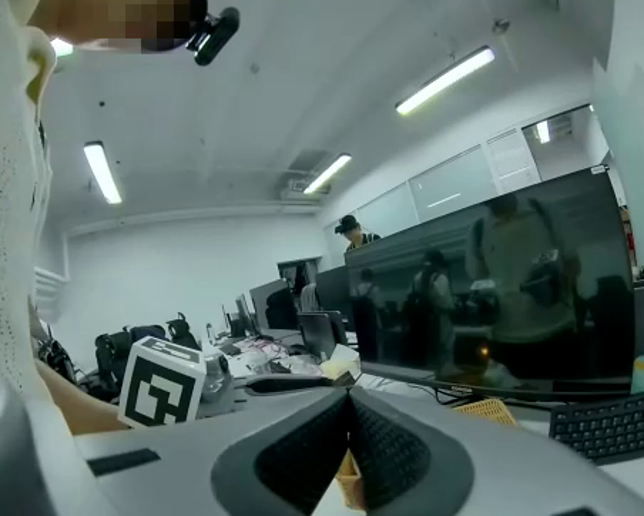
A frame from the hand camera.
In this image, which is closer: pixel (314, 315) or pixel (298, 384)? Pixel (298, 384).
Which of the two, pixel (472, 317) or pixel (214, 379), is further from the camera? Pixel (472, 317).
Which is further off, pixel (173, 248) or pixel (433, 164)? Pixel (173, 248).
